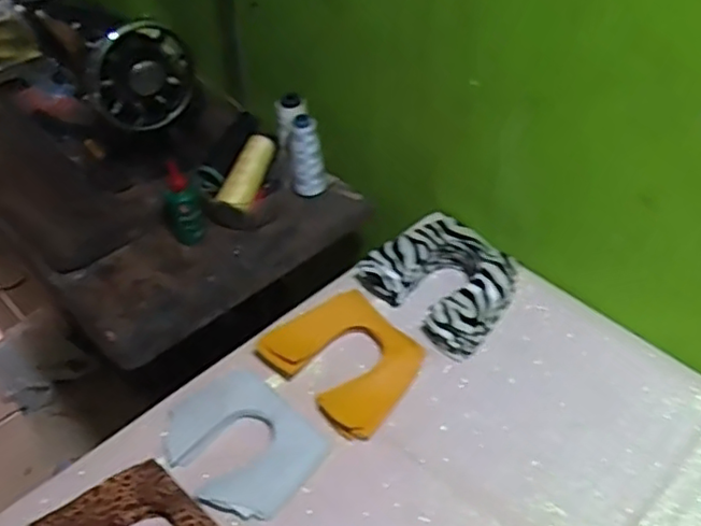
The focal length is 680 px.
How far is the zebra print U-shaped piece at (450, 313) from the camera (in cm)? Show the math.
Endpoints: (371, 249), (483, 342)
True size ≈ 16.9 cm
Apparent size = √((483 - 371)² + (342 - 249)²) = 146 px
Depth = focal length × true size / apparent size = 680 × 16.9 / 146 = 78.7 cm
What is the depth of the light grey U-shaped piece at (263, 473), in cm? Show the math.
Endpoints: (182, 400), (290, 498)
True size ≈ 14.1 cm
Apparent size = √((290 - 182)² + (498 - 400)²) = 146 px
Depth = focal length × true size / apparent size = 680 × 14.1 / 146 = 65.7 cm
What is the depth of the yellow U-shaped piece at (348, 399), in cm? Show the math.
Endpoints: (273, 328), (380, 426)
True size ≈ 15.3 cm
Apparent size = √((380 - 273)² + (426 - 328)²) = 145 px
Depth = focal length × true size / apparent size = 680 × 15.3 / 145 = 71.8 cm
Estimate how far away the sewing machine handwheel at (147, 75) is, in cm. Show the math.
Endpoints: (142, 19), (142, 131)
True size ≈ 13.8 cm
Apparent size = 131 - 19 = 112 px
Depth = focal length × true size / apparent size = 680 × 13.8 / 112 = 83.8 cm
